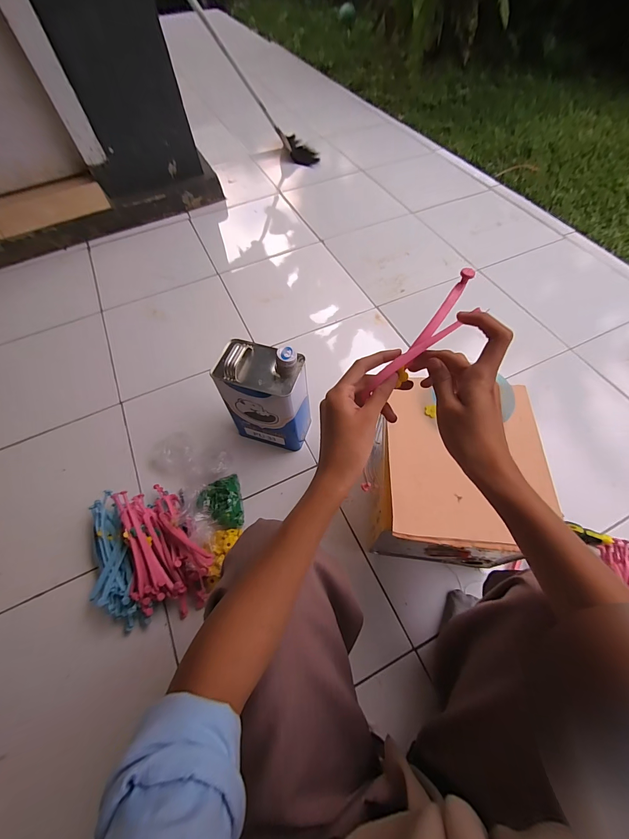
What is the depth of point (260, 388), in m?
0.65
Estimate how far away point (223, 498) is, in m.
0.69
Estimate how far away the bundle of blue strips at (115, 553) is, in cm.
64.6
